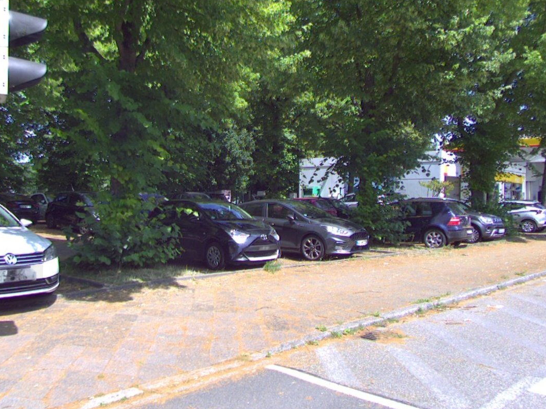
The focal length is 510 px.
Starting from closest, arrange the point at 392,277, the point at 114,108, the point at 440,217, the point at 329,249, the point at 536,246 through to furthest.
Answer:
the point at 114,108 → the point at 392,277 → the point at 329,249 → the point at 440,217 → the point at 536,246

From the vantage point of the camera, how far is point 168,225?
844cm

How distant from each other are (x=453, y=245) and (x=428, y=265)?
14.7 feet

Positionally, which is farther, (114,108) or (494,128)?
(494,128)

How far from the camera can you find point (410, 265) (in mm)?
11642

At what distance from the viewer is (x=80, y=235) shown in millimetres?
8297

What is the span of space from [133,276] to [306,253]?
5.75 m

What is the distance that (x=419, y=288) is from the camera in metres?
9.05

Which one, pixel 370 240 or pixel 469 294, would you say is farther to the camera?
pixel 370 240

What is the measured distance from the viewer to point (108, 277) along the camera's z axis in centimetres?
763

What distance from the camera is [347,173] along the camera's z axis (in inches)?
599

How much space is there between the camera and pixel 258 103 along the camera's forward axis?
31.5 meters

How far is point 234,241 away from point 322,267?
1.81 m

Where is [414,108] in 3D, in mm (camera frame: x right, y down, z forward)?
(3592, -2413, 14141)

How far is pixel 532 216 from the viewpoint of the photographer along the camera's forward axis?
2605 cm

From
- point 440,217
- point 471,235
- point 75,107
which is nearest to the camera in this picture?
point 75,107

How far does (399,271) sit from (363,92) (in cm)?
527

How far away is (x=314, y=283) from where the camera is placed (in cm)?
876

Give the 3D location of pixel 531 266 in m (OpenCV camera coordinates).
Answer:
(5.64, 1.33, 12.58)

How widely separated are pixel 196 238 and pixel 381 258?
442cm

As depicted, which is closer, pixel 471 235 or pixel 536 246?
pixel 536 246

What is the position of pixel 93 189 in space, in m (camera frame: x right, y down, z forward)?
(-3.10, -0.25, 8.50)

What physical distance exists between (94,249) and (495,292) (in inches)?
266
